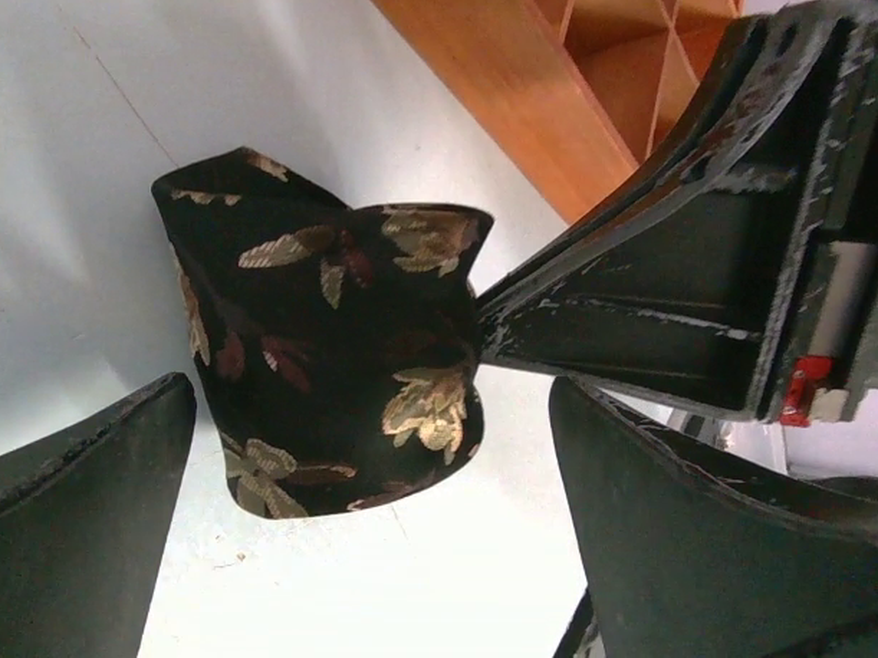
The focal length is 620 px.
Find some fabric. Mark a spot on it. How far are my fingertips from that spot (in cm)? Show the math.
Where the fingertips would meet: pixel (366, 388), depth ≈ 14.9 cm
Fabric: pixel (328, 292), depth ≈ 13.2 cm
Ahead = object depth - fingertip depth = 13.2 - 14.9 = -1.7 cm
Right of the fingertips ≈ -0.8 cm
Down from the fingertips ≈ -2.2 cm
Straight-line distance = √(ahead² + right² + down²) = √((-1.7)² + (-0.8)² + (-2.2)²) = 2.9 cm
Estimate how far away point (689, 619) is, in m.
0.083
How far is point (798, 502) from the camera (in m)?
0.073
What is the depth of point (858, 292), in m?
0.141
